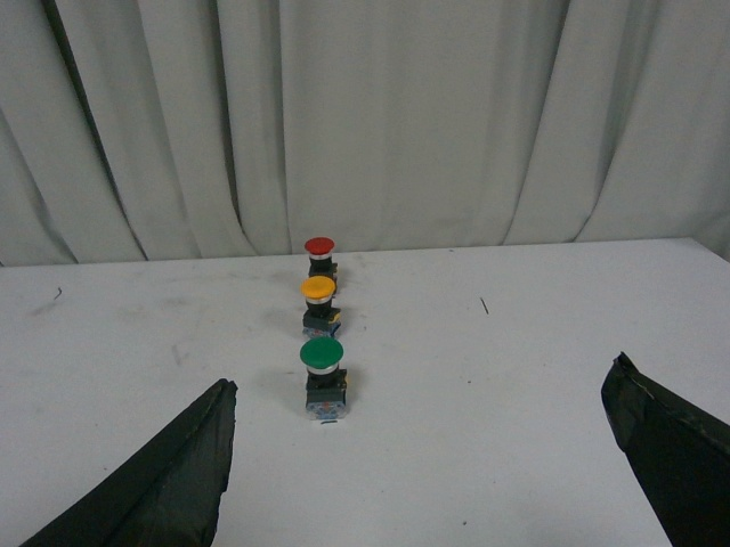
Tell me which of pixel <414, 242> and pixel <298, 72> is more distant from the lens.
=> pixel <414, 242>
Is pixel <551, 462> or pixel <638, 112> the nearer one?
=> pixel <551, 462>
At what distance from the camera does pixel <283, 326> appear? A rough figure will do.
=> 22 in
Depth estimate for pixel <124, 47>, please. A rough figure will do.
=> 21 in
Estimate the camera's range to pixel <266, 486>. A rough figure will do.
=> 15 in
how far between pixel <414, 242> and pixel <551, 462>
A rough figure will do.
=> 16 in
